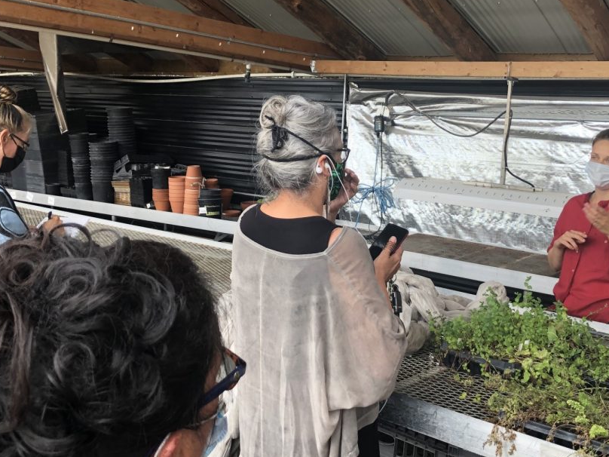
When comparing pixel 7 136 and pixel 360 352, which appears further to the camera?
pixel 7 136

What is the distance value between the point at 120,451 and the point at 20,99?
7101mm

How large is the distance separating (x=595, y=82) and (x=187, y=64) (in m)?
4.33

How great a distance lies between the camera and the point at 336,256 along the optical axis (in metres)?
1.47

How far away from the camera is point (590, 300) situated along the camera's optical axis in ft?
8.23

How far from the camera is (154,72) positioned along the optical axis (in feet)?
23.1

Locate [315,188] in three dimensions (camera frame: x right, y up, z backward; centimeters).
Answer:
(3, 11, -162)

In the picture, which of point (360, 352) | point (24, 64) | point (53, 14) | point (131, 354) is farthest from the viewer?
point (24, 64)

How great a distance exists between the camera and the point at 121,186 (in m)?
6.23

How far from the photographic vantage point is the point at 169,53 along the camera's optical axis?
6.80 m

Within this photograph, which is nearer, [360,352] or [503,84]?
[360,352]

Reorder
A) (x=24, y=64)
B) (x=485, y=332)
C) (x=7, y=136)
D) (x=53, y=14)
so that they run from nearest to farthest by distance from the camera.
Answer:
(x=485, y=332) < (x=7, y=136) < (x=53, y=14) < (x=24, y=64)

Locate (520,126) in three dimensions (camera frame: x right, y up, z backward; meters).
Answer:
(1.63, 0.77, -4.48)

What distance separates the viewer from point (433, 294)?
2539 mm

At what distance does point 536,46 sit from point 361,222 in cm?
212

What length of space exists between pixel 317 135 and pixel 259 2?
3868 mm

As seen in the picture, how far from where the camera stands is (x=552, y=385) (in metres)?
1.74

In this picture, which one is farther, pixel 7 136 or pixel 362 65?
pixel 362 65

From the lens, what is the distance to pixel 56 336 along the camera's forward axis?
626mm

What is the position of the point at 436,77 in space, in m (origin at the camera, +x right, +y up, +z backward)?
(0.92, 1.05, -4.16)

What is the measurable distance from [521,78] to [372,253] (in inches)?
91.3

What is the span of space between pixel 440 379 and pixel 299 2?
3493 millimetres

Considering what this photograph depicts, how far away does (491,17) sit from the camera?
415 cm
